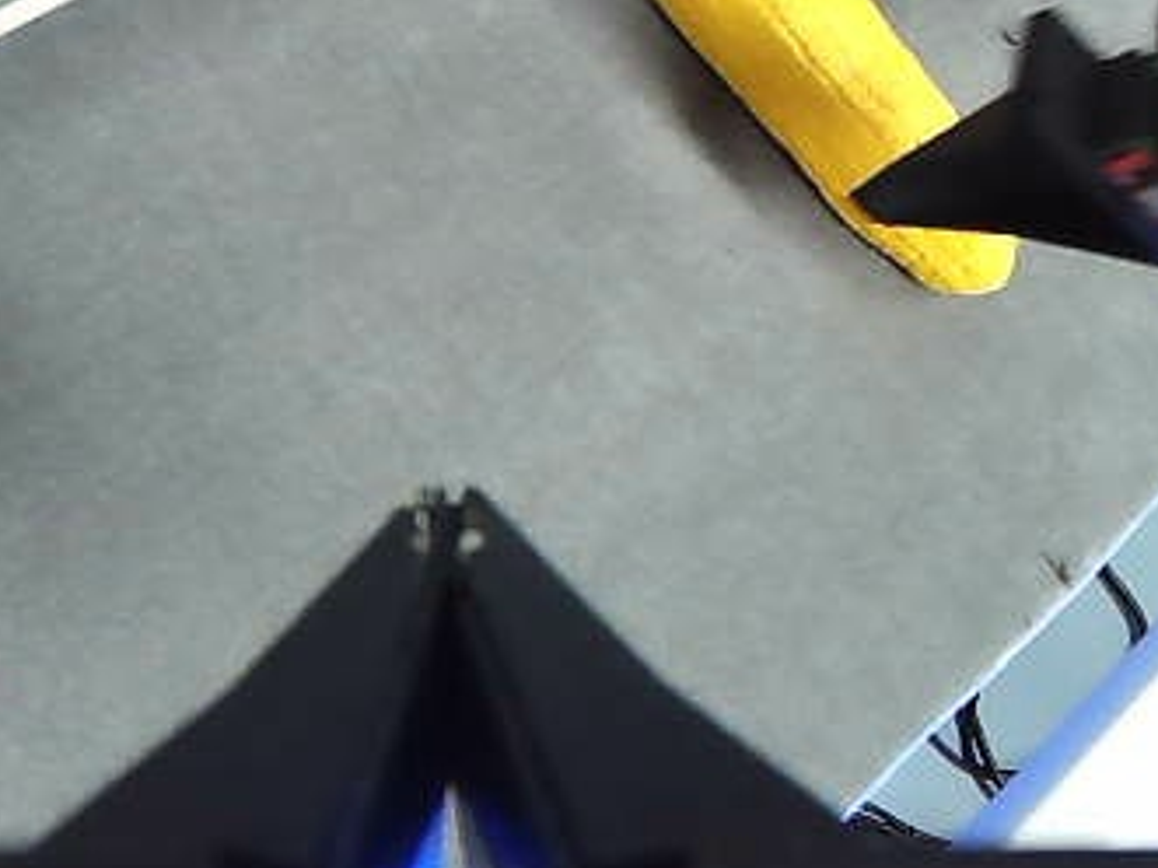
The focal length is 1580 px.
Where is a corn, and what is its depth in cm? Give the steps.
Position in the image: (823, 82)
Edges: (778, 146), (900, 42)
Apparent size = sqrt((900 - 778)**2 + (146 - 42)**2) = 160 px
True size ~ 4.3 cm
Depth = focal length * true size / apparent size = 1580 * 4.3 / 160 = 42.5 cm
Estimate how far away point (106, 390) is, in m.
0.365
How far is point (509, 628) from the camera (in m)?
0.102
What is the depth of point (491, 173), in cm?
41.8
